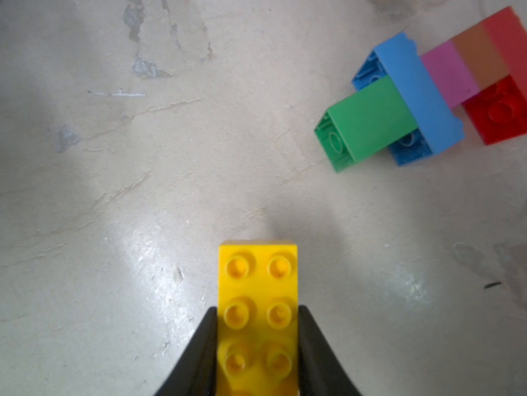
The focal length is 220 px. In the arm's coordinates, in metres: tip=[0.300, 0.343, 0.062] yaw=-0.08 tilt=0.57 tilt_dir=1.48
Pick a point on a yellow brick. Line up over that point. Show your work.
Yellow brick: pixel (256, 353)
Going straight down, the gripper lands at: (260, 322)
Gap right in the picture ≈ -0.002 m
Gap up in the picture ≈ -0.005 m
Picture right, in the arm's axes = (cos(yaw), sin(yaw)) = (cos(-0.08), sin(-0.08)) = (0.997, -0.080)
Picture up, in the arm's axes = (-sin(yaw), cos(yaw)) = (0.080, 0.997)
Move = gap right × picture right + gap up × picture up = -0.002 × (0.997, -0.080) + (-0.005) × (0.080, 0.997) = (-0.002, -0.005) m
New position = tip + move = (0.300, 0.343) + (-0.002, -0.005) = (0.298, 0.338) m
Distance to move = √((-0.002)² + (-0.005)²) = 0.005 m
Lined up already (within 0.02 m)? 0.005 < 0.02, so yes
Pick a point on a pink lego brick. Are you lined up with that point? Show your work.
Pink lego brick: pixel (447, 69)
Going straight down, the gripper lands at: (260, 322)
Gap right in the picture ≈ 0.101 m
Gap up in the picture ≈ 0.118 m
Picture right, in the arm's axes = (cos(yaw), sin(yaw)) = (cos(-0.08), sin(-0.08)) = (0.997, -0.080)
Picture up, in the arm's axes = (-sin(yaw), cos(yaw)) = (0.080, 0.997)
Move = gap right × picture right + gap up × picture up = 0.101 × (0.997, -0.080) + 0.118 × (0.080, 0.997) = (0.110, 0.110) m
New position = tip + move = (0.300, 0.343) + (0.110, 0.110) = (0.410, 0.453) m
Distance to move = √(0.110² + 0.110²) = 0.156 m
Lined up (within 0.02 m)? 0.156 ≥ 0.02, so no
